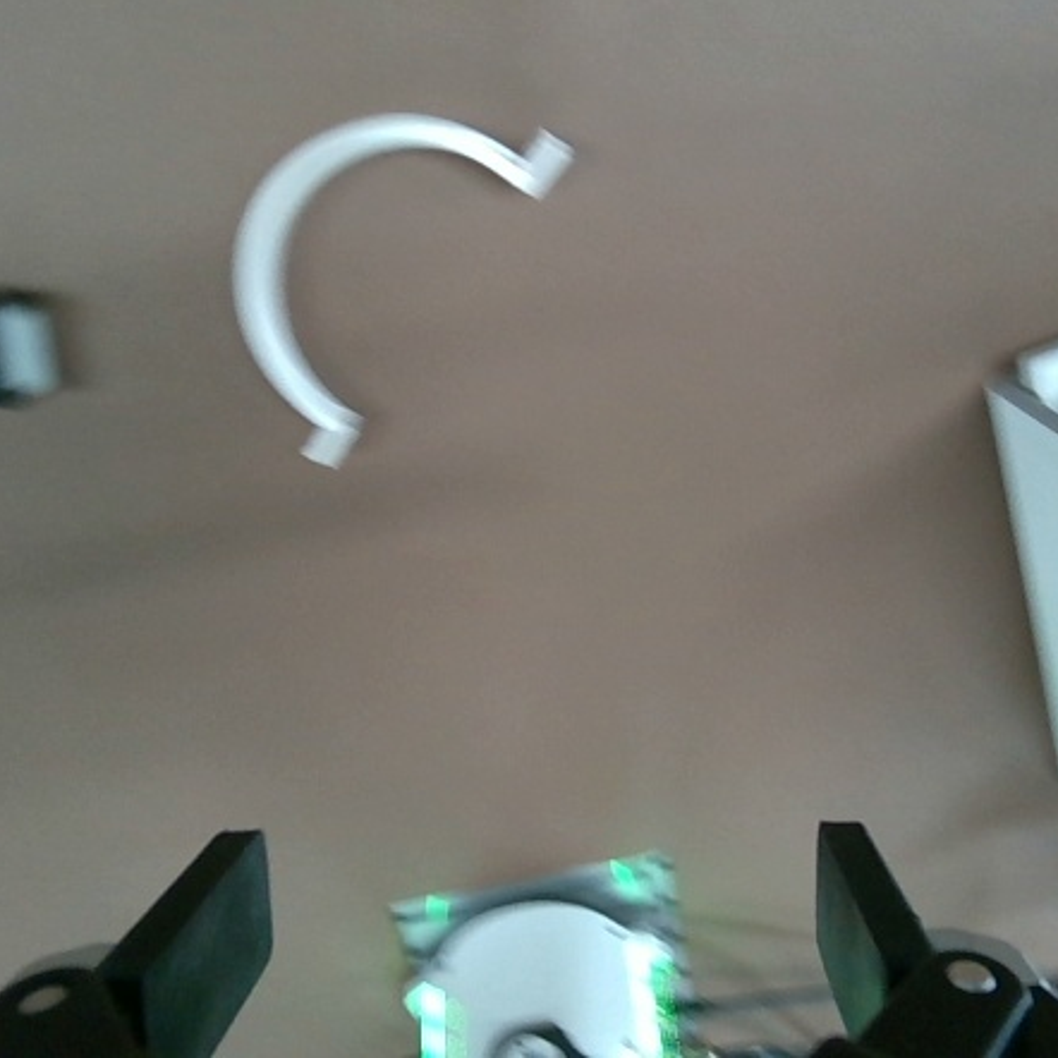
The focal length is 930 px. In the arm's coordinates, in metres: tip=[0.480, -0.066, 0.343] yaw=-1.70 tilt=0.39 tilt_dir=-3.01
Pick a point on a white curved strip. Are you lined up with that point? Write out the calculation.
White curved strip: pixel (298, 178)
Where the gripper would land: (510, 317)
Error right in the picture ~ -0.093 m
Error up in the picture ~ 0.074 m
Picture right, in the arm's axes = (cos(yaw), sin(yaw)) = (cos(-1.70), sin(-1.70)) = (-0.129, -0.992)
Picture up, in the arm's axes = (-sin(yaw), cos(yaw)) = (0.992, -0.129)
Move = error right * picture right + error up * picture up = -0.093 * (-0.129, -0.992) + 0.074 * (0.992, -0.129) = (0.085, 0.083) m
Target = tip + move = (0.480, -0.066) + (0.085, 0.083) = (0.565, 0.017) m
Distance to move = sqrt(0.085**2 + 0.083**2) = 0.119 m
Lined up (within 0.02 m)? 0.119 >= 0.02, so no
